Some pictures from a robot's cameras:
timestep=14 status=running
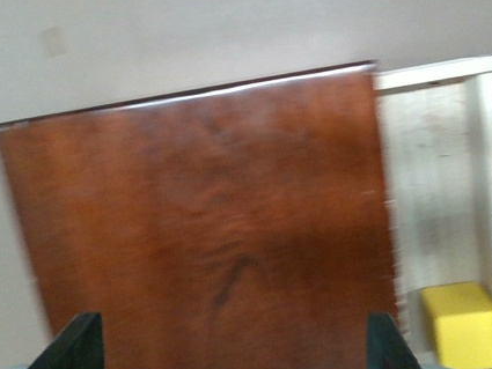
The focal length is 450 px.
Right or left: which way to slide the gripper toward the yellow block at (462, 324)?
right
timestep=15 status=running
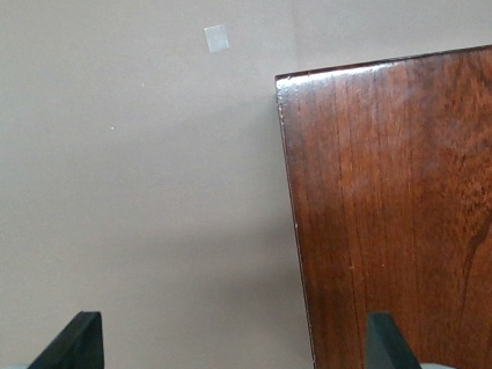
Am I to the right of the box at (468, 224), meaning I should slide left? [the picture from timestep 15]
No.
